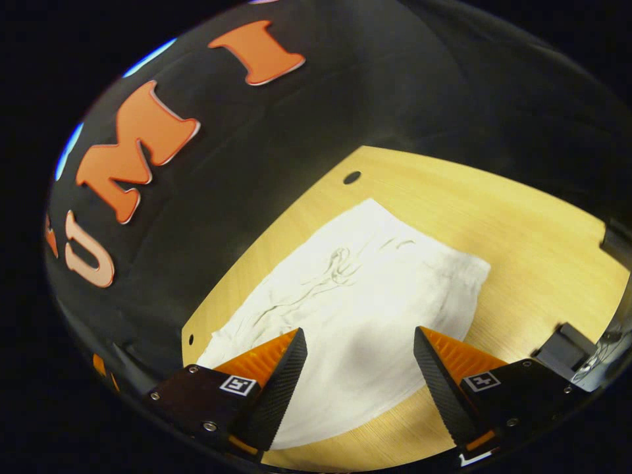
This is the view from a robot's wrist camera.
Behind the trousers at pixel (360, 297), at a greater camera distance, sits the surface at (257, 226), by 37.3 centimeters.
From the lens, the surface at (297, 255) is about 45.2 centimeters away.
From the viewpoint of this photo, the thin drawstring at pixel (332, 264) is 35.8 centimeters away.
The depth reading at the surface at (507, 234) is 19.5 centimeters.
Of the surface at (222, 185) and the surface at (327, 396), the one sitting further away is the surface at (222, 185).
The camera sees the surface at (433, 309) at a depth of 20.9 centimeters.
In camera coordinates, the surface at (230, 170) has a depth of 50.9 centimeters.
